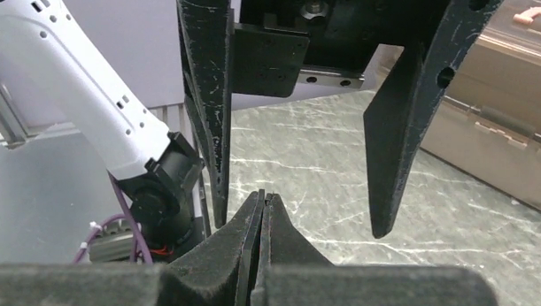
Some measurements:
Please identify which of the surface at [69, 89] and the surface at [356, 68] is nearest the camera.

The surface at [356, 68].

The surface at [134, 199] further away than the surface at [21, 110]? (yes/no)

No.

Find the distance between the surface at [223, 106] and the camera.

16 centimetres.

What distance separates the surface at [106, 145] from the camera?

38 centimetres.

